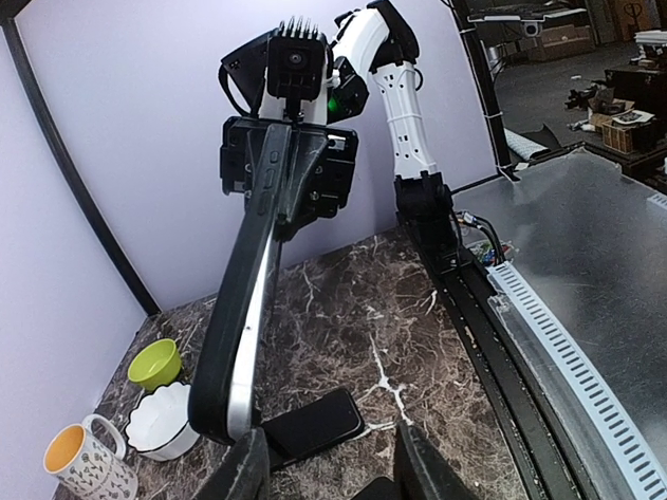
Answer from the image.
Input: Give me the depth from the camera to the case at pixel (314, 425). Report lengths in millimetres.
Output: 406 millimetres, roughly.
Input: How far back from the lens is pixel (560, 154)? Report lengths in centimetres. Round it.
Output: That's 79 centimetres.
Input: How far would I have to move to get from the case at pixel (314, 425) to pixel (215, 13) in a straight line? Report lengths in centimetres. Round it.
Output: It comes to 79 centimetres.
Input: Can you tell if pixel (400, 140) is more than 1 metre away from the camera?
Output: no
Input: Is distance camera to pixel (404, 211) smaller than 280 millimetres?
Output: no
